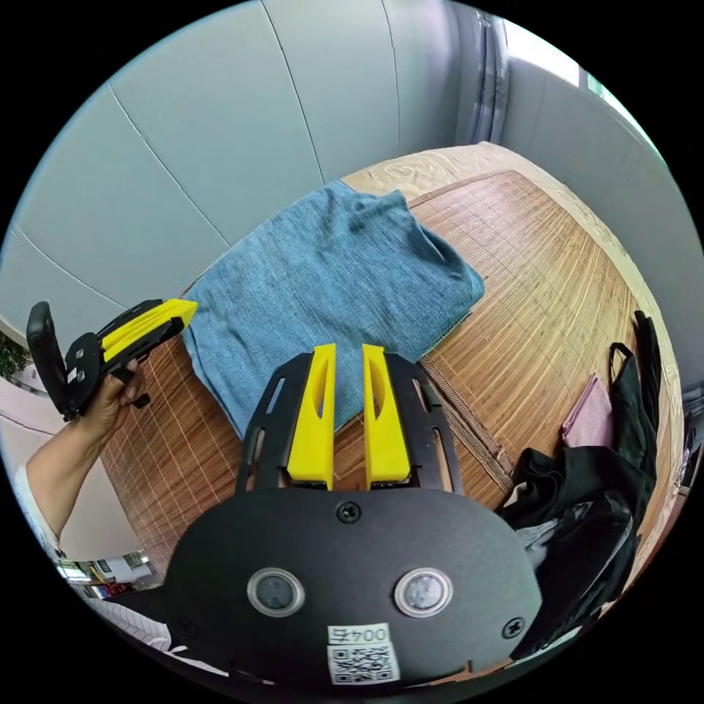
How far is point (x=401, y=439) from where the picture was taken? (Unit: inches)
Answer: 2.7
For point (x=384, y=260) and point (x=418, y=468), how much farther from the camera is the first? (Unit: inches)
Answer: 6.7
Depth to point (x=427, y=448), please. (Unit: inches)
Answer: 2.6
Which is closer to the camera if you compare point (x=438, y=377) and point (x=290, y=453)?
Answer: point (x=290, y=453)
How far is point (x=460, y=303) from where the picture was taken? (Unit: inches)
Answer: 8.1
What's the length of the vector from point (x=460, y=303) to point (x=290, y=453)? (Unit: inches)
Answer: 8.6
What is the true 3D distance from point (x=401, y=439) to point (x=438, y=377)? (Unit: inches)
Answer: 6.7
